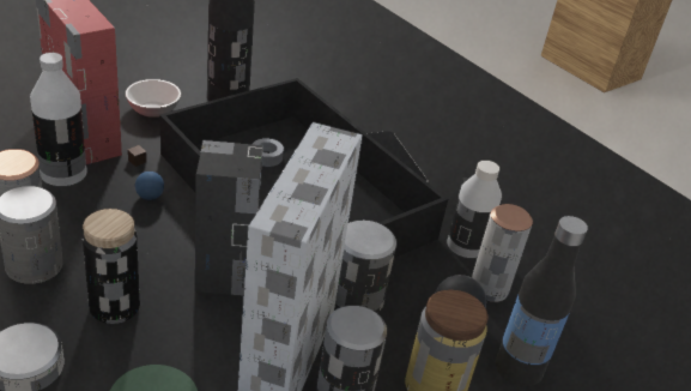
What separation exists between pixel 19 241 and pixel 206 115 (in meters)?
0.410

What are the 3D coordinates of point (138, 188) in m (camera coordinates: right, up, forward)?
(-0.303, 0.010, 1.189)

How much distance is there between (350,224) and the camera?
104.9 cm

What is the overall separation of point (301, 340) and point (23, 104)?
2.554 ft

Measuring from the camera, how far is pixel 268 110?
139.5cm

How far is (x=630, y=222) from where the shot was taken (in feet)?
4.316

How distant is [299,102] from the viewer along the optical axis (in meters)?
1.407

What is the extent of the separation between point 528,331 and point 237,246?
1.195ft

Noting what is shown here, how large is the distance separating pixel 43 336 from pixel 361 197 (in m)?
0.532

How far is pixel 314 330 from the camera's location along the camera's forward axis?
36.96 inches

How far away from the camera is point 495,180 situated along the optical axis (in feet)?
3.747

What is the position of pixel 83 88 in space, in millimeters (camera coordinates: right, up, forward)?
(-383, 157, 1184)

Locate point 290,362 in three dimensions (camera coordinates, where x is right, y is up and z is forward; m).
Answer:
(-0.057, -0.172, 0.845)

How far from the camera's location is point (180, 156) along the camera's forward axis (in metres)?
1.247

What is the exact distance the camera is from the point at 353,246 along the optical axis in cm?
101.7

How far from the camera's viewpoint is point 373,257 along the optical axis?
1009 millimetres
